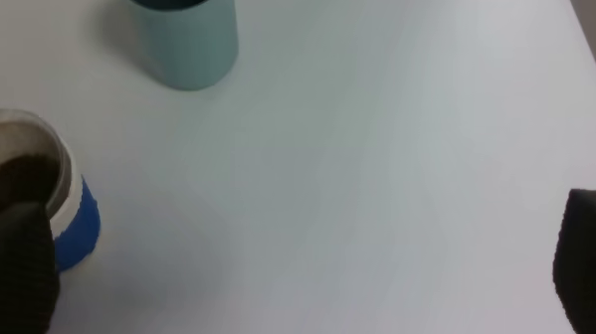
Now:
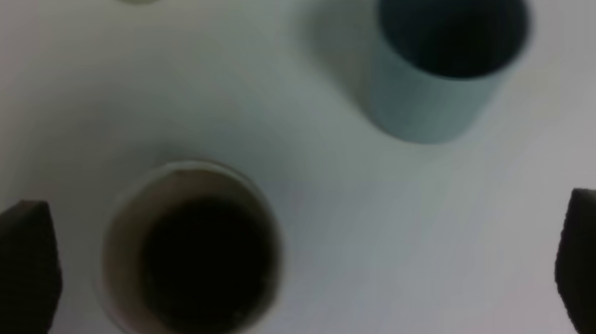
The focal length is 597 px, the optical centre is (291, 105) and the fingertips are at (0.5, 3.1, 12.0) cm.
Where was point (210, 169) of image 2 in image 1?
[7, 119]
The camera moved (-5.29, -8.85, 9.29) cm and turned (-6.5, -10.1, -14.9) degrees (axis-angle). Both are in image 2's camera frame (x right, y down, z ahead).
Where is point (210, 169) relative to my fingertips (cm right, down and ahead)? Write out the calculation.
Same point in image 1: (7, 119)
Lens distortion: small
Corrected for the turn = (7, 119) rotated by (6.5, 10.1, 14.9) degrees = (138, -4)
Parallax in y = -4 - 169 = -173 px
Pixels from centre = -4 - 105 = -109 px
Depth = (focal length * move down - pixels from centre * move ahead) / parallax = (597 * (-8.85) - (-109) * 9.29) / (-173) = (-5283.45 - (-1012.61)) / (-173) = -4270.84 / (-173) = 24.7 cm
Right of the camera = (x - centre x) * depth / focal length = (210 - 291) * 24.7 / 597 = -3.4 cm
Down from the camera = (y - centre y) * depth / focal length = (169 - 105) * 24.7 / 597 = 2.6 cm
From the fingertips = (right, down, depth) - fingertips = (-3.4, 2.6, 24.7) - (0.5, 3.1, 12.0) = (-3.9, -0.5, 12.7) cm
If I closed now, would that point be between the fingertips? no
